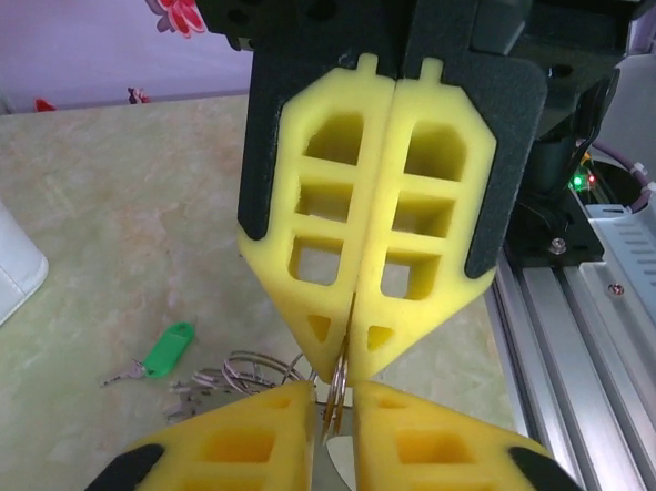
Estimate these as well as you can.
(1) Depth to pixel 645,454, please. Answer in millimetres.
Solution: 237 mm
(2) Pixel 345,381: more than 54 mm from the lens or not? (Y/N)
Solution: Y
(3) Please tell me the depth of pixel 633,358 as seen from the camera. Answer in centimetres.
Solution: 27.4 cm
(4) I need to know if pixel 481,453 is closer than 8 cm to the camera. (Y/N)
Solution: Y
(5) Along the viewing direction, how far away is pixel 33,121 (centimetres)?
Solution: 66.1 cm
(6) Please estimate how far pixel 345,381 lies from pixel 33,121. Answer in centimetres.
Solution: 76.2 cm
